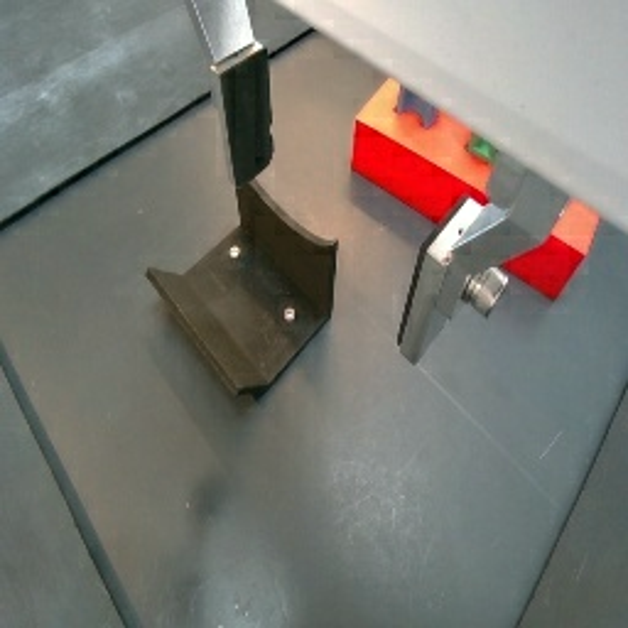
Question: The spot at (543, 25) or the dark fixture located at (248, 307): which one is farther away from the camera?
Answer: the dark fixture located at (248, 307)

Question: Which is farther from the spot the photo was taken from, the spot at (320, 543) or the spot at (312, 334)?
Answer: the spot at (312, 334)

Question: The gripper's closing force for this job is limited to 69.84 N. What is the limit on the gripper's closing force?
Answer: The closing force is limited to 69.84 N.

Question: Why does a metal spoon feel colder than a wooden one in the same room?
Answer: Metal conducts heat away from your hand faster than wood does.

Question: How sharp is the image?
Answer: Slightly soft, low resolution

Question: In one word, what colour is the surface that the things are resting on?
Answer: Grey

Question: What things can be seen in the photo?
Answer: Gripper fingers, a dark bracket, a red-orange block

